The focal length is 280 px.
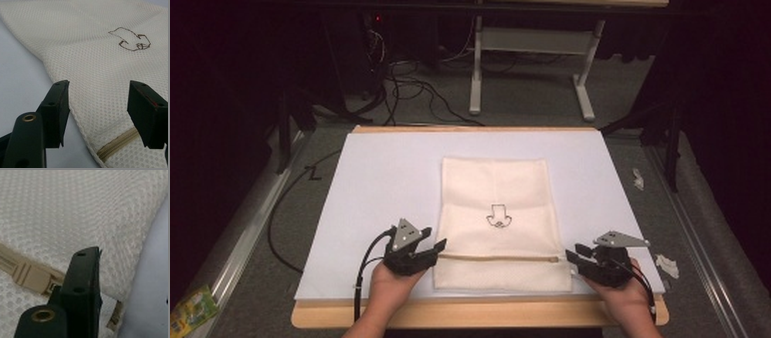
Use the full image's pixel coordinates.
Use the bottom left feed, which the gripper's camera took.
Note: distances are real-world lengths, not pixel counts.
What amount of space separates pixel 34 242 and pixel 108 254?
4.0cm

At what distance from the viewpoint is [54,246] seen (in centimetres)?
14.2

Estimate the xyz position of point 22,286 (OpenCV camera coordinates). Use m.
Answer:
(-0.026, 0.014, 0.125)

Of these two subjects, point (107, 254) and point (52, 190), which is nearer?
point (107, 254)

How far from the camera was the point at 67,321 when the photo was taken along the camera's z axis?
0.068 m

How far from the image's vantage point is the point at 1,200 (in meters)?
0.172

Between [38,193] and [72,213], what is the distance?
26 mm

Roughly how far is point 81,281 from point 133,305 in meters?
0.057

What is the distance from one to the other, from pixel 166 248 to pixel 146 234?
0.013 metres

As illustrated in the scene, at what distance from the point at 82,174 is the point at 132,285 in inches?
3.19

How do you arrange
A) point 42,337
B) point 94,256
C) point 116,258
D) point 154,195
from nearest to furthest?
point 42,337
point 94,256
point 116,258
point 154,195

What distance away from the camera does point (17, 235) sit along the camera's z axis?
14.8cm

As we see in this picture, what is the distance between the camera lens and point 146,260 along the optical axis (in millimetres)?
141

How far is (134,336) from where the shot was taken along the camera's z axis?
0.127m

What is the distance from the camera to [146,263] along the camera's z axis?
140 millimetres

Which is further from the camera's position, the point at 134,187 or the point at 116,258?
the point at 134,187

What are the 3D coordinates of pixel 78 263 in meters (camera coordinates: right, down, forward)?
(-0.001, 0.003, 0.091)

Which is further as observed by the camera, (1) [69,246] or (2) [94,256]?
(1) [69,246]

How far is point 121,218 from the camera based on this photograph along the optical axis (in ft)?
0.447

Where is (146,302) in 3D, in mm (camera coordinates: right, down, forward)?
(30, 23, 132)

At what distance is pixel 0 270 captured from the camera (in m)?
0.135

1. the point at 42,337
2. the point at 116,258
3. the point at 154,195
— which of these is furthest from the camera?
the point at 154,195
